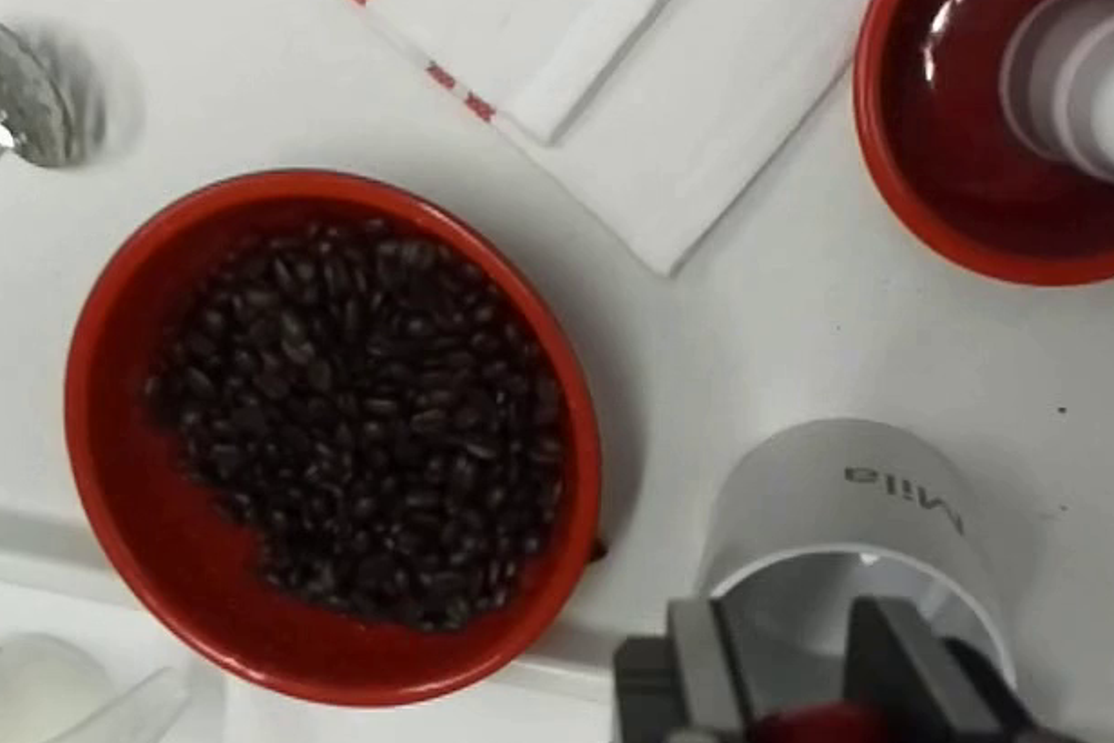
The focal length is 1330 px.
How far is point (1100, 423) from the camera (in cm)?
38.3
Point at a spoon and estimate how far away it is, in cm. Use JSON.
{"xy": [20, 100], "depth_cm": 41.8}
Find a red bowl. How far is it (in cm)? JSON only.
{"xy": [310, 653], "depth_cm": 42.3}
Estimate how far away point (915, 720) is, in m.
0.143
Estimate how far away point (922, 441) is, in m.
0.397
